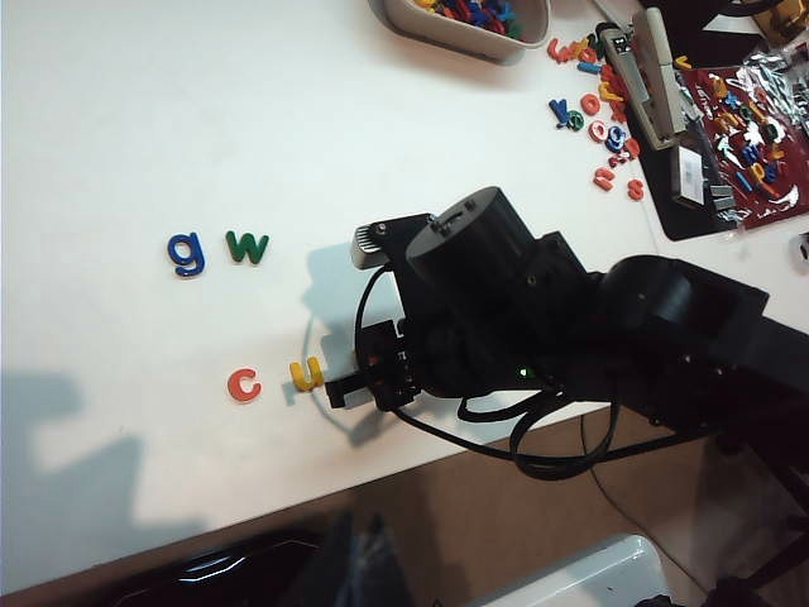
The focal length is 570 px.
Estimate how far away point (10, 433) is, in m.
0.364
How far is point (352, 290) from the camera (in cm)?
48.8
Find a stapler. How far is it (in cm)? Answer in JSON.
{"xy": [638, 56], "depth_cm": 69.0}
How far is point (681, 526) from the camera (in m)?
1.612
